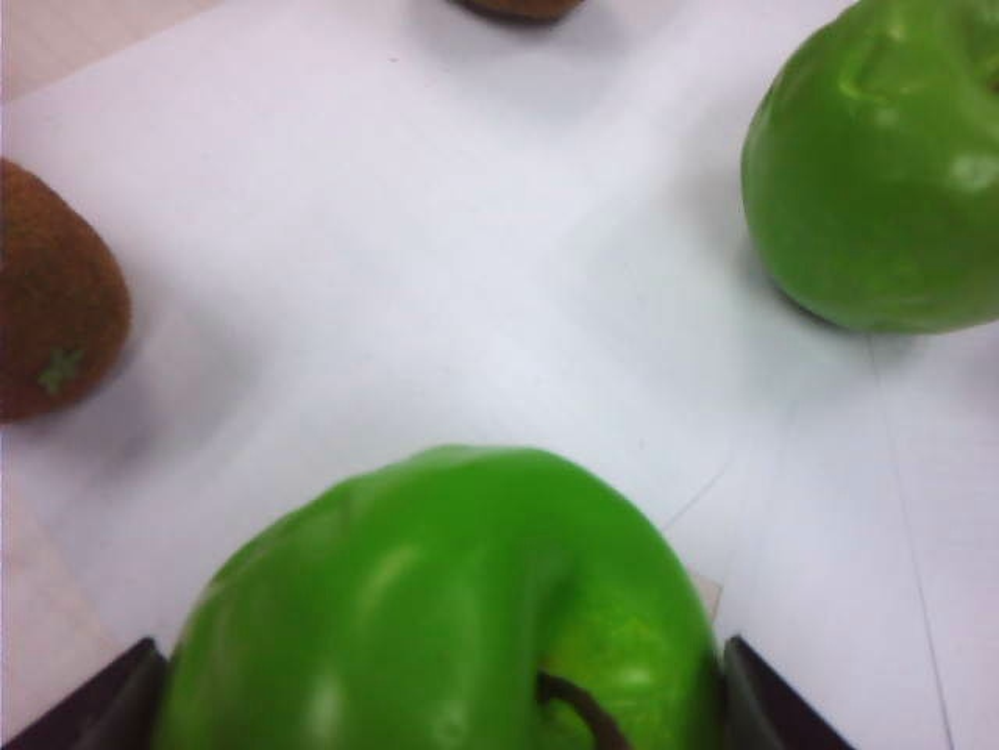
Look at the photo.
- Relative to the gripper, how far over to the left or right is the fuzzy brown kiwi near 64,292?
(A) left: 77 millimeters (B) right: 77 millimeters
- (A)
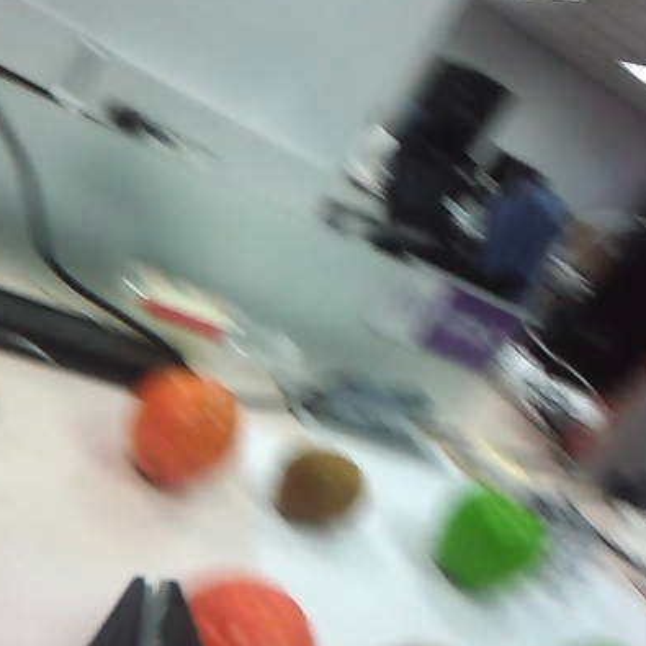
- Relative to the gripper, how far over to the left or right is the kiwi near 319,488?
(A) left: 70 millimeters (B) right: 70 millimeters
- (B)
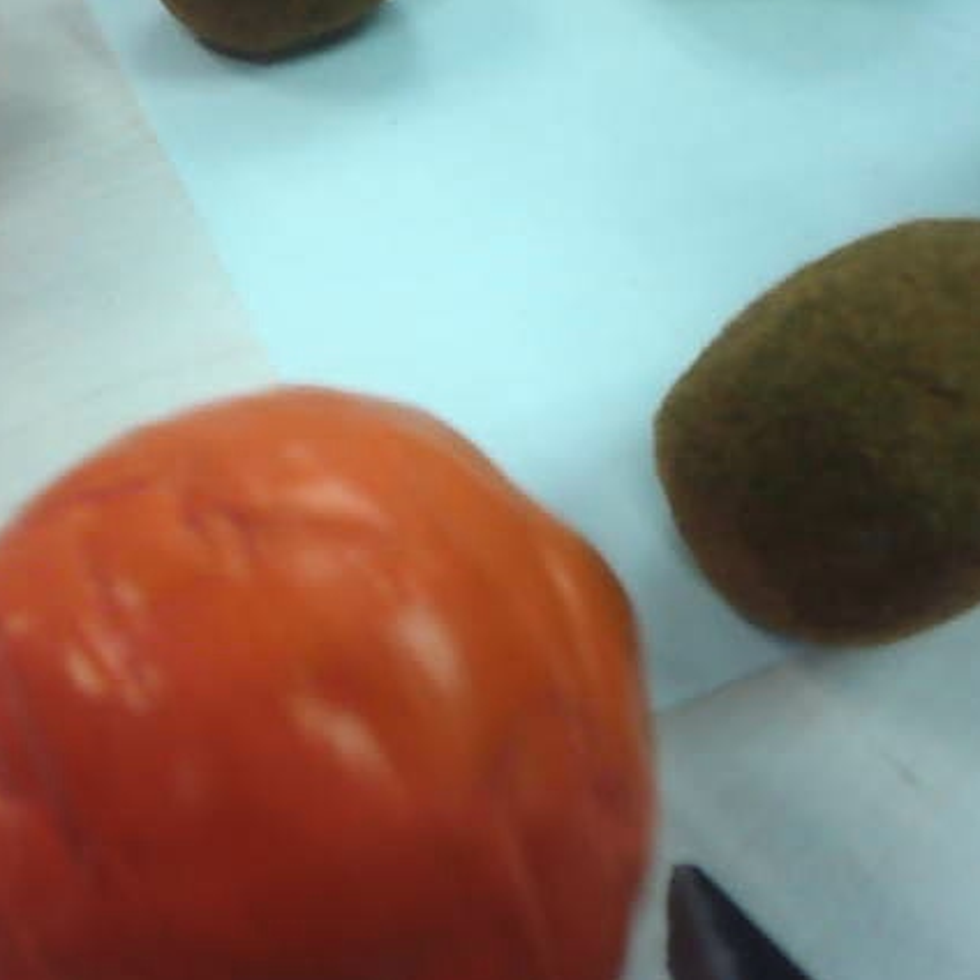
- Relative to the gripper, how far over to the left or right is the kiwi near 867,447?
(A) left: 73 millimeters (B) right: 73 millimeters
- (B)
